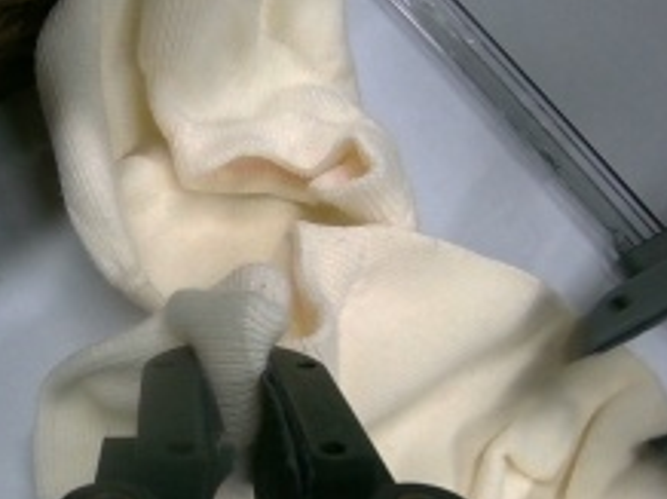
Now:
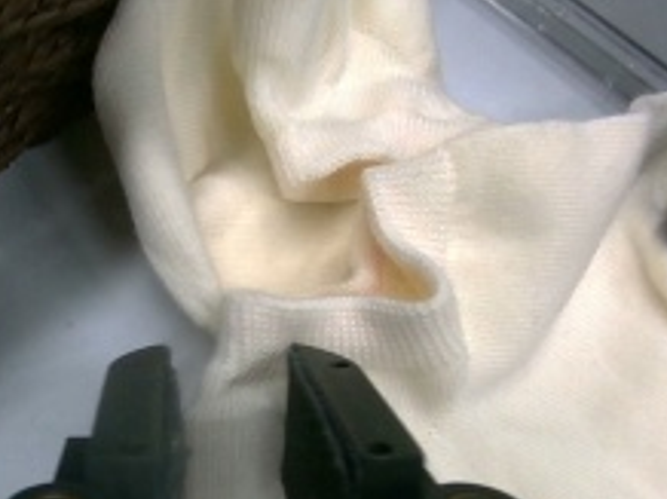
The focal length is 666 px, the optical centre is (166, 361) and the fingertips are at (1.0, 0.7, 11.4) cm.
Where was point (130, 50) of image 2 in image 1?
[71, 29]
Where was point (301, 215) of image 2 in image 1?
[199, 202]
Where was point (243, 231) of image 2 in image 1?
[162, 211]
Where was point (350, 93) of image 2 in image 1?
[255, 96]
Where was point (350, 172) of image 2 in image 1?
[238, 169]
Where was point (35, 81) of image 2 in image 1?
out of view
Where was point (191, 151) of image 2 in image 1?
[121, 131]
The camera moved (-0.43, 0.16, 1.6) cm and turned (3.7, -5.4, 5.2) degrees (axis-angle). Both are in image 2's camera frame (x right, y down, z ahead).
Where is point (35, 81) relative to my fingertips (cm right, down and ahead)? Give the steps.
Match in image 1: out of view, so can't triangulate
Depth ≈ 11.1 cm
Right of the camera = (x - centre x) * depth / focal length = (35 - 166) * 11.1 / 666 = -2.2 cm
Down from the camera = (y - centre y) * depth / focal length = (81 - 361) * 11.1 / 666 = -4.7 cm
From the fingertips = (right, down, depth) - fingertips = (-2.2, -4.7, 11.1) - (1.0, 0.7, 11.4) = (-3.2, -5.4, -0.3) cm
Is that point where the fingertips would close? no
